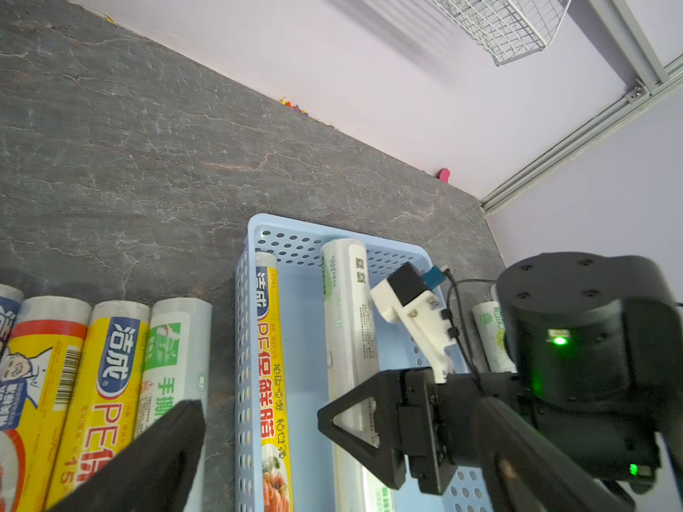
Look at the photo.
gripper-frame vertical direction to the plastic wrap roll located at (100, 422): down
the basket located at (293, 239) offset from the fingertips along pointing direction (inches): 8.7
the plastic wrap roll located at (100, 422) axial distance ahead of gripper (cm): 5.9
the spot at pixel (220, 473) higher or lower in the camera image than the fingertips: lower
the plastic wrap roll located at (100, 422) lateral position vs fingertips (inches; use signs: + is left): +6.0
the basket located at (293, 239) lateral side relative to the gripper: left
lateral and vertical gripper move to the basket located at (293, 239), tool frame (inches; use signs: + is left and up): [+1.6, -1.6]
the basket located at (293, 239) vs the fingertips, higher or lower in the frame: higher
